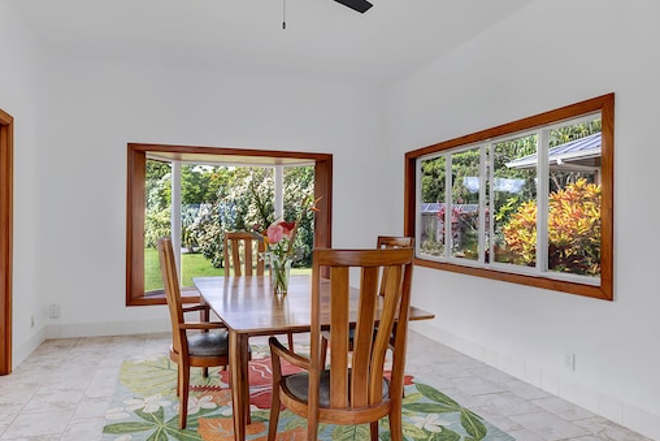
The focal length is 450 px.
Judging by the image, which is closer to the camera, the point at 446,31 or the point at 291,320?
the point at 291,320

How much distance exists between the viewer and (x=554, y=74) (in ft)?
11.0

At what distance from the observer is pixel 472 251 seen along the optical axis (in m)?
4.35

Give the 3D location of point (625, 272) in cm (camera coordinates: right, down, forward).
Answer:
(178, 32, 287)

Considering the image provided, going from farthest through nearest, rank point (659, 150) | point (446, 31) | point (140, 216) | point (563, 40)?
point (140, 216) → point (446, 31) → point (563, 40) → point (659, 150)

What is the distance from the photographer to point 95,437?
240 cm

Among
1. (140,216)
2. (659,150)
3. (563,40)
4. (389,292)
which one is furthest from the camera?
(140,216)

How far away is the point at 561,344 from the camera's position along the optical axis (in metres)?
3.27

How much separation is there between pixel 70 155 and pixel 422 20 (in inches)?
141

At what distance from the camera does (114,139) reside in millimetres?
4545

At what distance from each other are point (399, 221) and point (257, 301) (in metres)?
2.96

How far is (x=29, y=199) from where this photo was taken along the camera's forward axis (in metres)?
3.92

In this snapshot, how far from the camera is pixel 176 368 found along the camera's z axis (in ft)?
11.7

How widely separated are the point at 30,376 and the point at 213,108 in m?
3.07

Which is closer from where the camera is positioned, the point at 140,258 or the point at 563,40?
the point at 563,40

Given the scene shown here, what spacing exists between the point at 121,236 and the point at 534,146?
3.97 m

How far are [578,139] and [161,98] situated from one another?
12.7ft

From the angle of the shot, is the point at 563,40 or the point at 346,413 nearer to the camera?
the point at 346,413

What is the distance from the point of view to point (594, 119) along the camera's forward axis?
3.20 metres

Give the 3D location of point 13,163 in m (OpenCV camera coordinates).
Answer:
(-2.56, -0.46, 3.47)

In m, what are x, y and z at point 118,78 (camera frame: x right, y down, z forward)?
(-2.20, -1.47, 4.55)

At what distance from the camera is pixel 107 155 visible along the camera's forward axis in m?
4.52

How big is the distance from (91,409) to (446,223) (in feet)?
11.5
